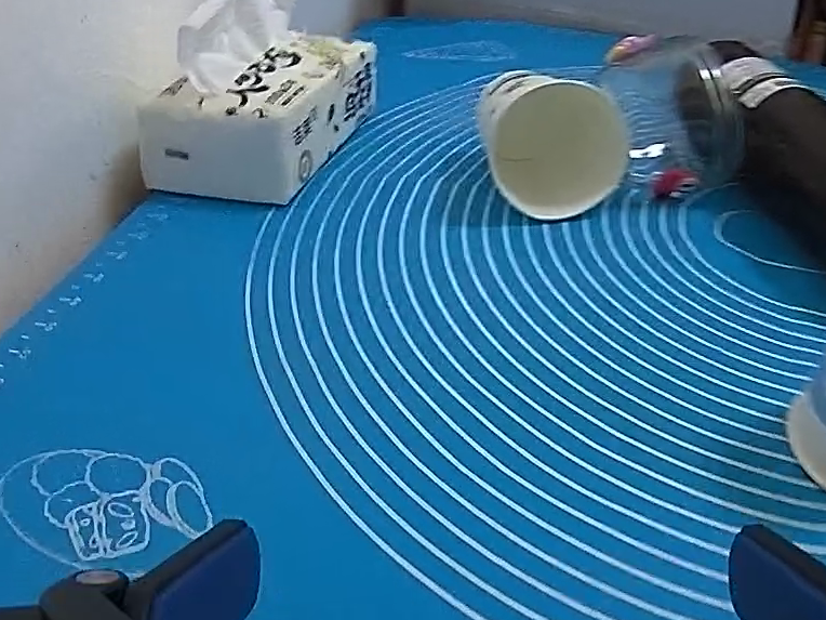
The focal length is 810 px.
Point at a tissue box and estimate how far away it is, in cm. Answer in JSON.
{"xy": [255, 140], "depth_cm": 37.3}
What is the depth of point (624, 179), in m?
0.42
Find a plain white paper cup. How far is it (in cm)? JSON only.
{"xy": [555, 140], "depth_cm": 37.6}
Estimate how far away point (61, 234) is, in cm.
35.9
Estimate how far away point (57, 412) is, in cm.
26.7
